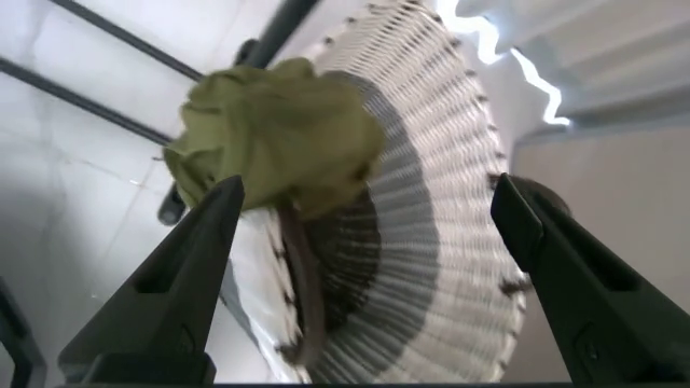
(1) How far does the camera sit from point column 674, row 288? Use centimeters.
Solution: Its depth is about 75.7 centimeters.
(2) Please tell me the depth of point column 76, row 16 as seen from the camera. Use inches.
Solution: The depth is 23.5 inches.
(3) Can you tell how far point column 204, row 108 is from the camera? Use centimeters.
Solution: The camera is 25.1 centimeters from point column 204, row 108.
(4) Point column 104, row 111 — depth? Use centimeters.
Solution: About 60.4 centimeters.
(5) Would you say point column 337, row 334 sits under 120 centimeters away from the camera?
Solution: Yep
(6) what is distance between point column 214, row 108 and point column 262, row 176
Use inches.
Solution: They're about 2.5 inches apart.
